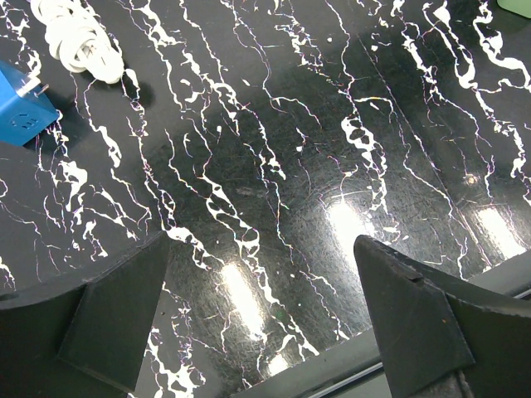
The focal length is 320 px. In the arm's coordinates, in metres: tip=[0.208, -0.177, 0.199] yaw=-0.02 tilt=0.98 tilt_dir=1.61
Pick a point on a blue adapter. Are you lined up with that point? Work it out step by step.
Blue adapter: pixel (28, 112)
Spot straight below the gripper: (279, 241)
Offset right in the picture ≈ -0.265 m
Offset up in the picture ≈ 0.131 m
Picture right, in the arm's axes = (cos(yaw), sin(yaw)) = (cos(-0.02), sin(-0.02)) = (1.000, -0.020)
Picture up, in the arm's axes = (-sin(yaw), cos(yaw)) = (0.020, 1.000)
Move = offset right × picture right + offset up × picture up = -0.265 × (1.000, -0.020) + 0.131 × (0.020, 1.000) = (-0.262, 0.136) m
Goal = tip + move = (0.208, -0.177) + (-0.262, 0.136) = (-0.054, -0.041) m
Distance to move = √((-0.262)² + 0.136²) = 0.295 m
Lined up (within 0.02 m)? 0.295 ≥ 0.02, so no
